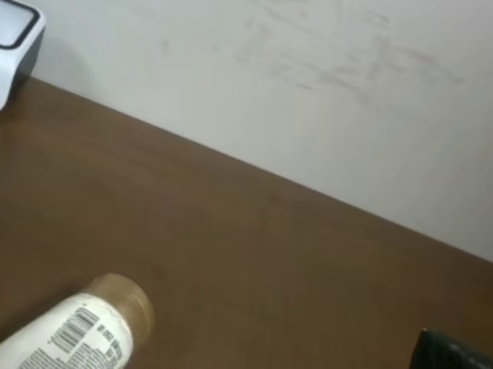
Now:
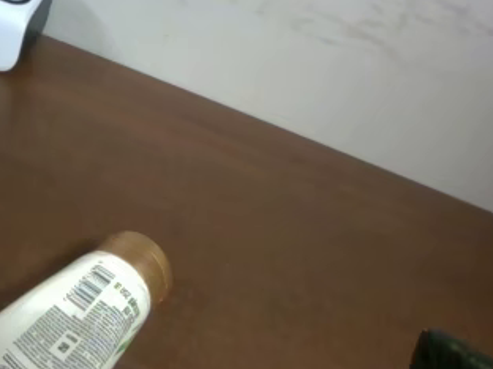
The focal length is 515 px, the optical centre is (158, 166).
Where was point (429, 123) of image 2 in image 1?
[403, 166]
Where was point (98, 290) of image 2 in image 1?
[82, 333]
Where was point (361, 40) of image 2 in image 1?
[336, 86]
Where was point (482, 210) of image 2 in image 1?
[457, 249]
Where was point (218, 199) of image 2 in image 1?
[200, 240]
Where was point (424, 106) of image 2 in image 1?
[398, 149]
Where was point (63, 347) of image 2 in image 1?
out of view
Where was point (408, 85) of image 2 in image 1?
[382, 129]
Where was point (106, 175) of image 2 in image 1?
[91, 217]
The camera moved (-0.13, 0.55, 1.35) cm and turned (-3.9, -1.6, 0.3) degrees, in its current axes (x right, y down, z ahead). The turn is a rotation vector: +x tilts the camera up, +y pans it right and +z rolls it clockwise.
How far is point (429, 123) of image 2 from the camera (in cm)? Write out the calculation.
Match in image 1: (403, 166)
Lens distortion: small
Corrected for the turn = (403, 166) rotated by (3.9, 1.6, -0.3) degrees = (421, 129)
Disparity in x = 421 − 429 = -8 px, too small to triangulate
Depth ≈ 58.1 cm
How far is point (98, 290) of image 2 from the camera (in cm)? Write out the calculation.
Match in image 1: (82, 333)
Lens distortion: small
Corrected for the turn = (82, 333) rotated by (3.9, 1.6, -0.3) degrees = (99, 295)
Disparity in y = 295 − 290 = 5 px, too small to triangulate
Depth ≈ 25.4 cm
